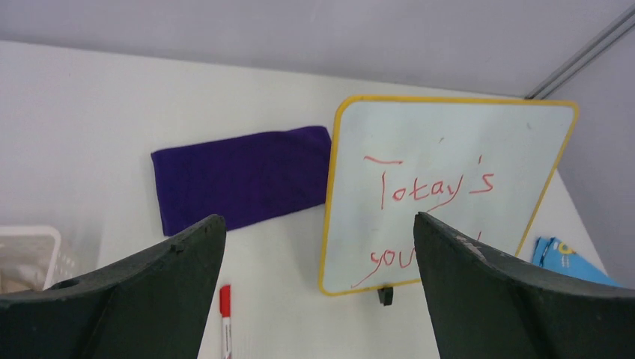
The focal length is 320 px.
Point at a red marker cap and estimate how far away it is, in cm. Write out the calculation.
Pixel: (225, 291)
Endpoints: (225, 286), (225, 317)
Span in the image = 317 - 286 = 31 px
Physical span ≈ 4.0 cm
Depth = focal length * physical span / span in the image = 320 * 4.0 / 31 = 41.3 cm
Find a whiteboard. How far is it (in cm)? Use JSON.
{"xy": [453, 158], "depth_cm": 39.7}
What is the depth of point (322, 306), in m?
0.467
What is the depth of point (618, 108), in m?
0.674
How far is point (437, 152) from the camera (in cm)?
38.8
